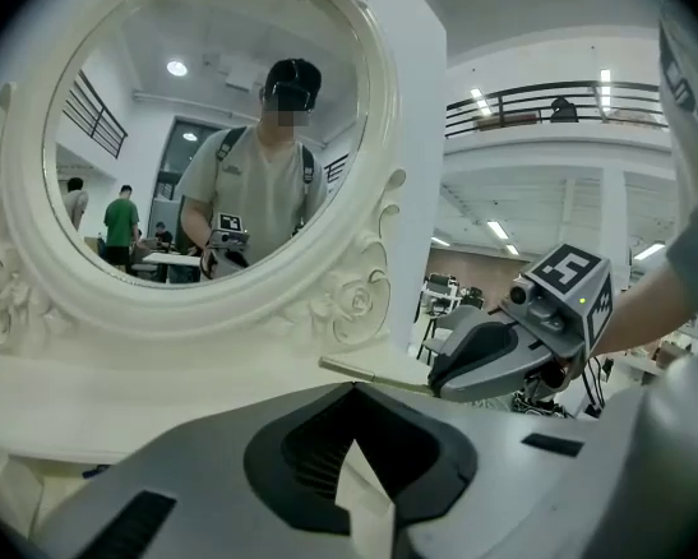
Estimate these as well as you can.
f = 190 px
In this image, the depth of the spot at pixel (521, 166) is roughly 160 cm.
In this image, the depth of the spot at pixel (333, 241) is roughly 25 cm.
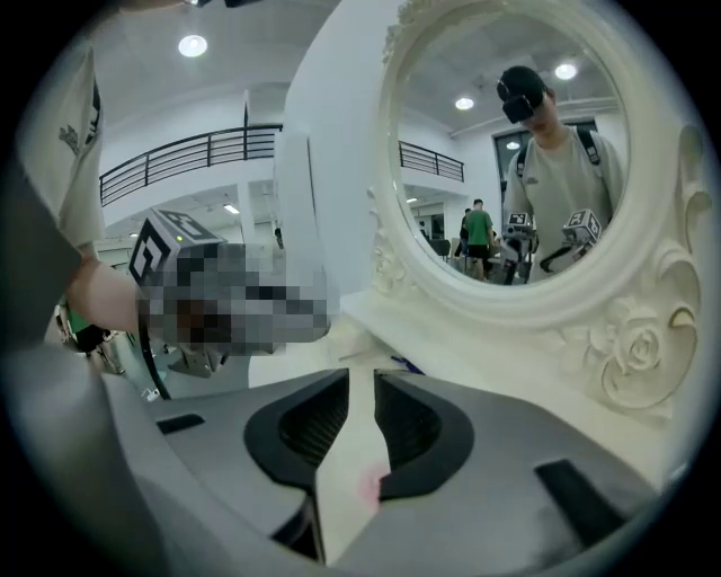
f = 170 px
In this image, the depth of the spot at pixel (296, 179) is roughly 108 cm.
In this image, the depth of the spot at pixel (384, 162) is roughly 38 cm.
